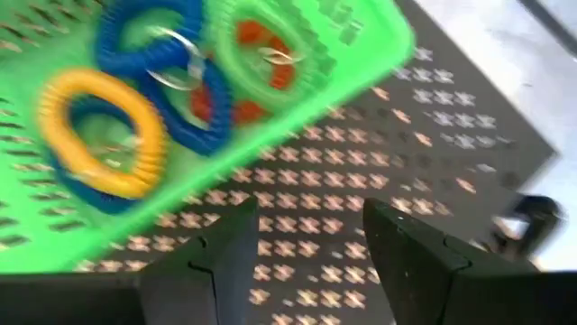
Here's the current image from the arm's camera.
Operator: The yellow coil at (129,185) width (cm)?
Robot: Approx. 5.7 cm.
